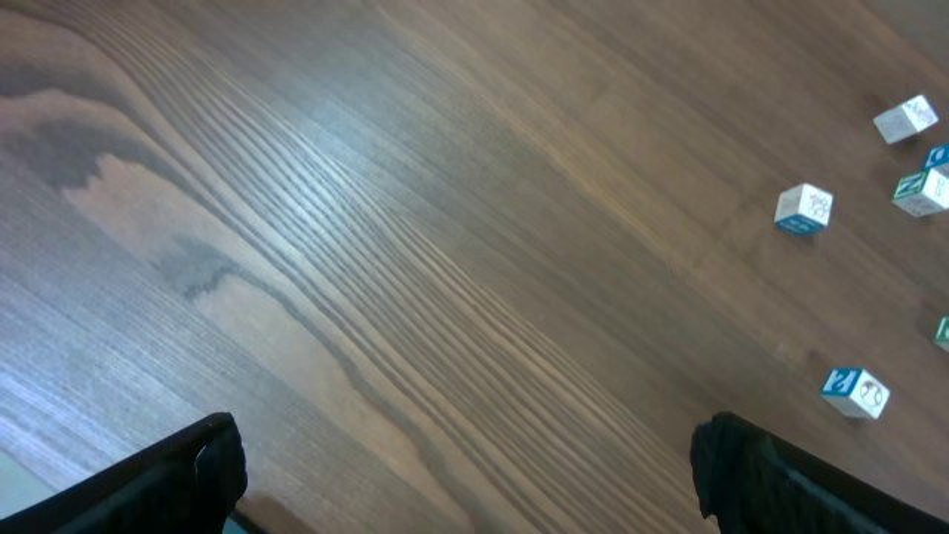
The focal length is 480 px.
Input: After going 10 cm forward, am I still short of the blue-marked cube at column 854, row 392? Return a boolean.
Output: true
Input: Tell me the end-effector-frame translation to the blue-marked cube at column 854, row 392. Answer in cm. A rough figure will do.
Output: right by 31; down by 19; forward by 24
